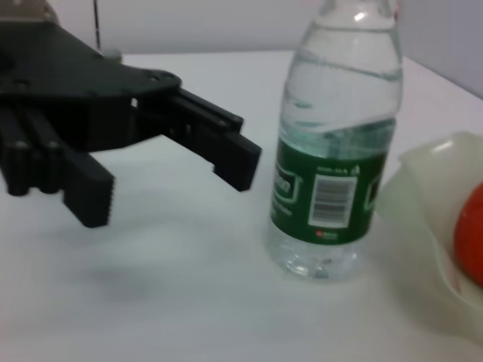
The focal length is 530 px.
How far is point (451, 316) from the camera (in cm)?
29.0
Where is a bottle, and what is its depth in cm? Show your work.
Location: (335, 175)
Edges: (278, 126), (390, 146)
Size in pixels = √((390 − 278)² + (146 − 126)²) = 114 px
Physical size ≈ 5.8 cm
Depth = focal length × physical size ÷ size in pixels = 530 × 5.8 ÷ 114 = 27.0 cm
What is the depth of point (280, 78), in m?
0.628
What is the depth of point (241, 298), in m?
0.298
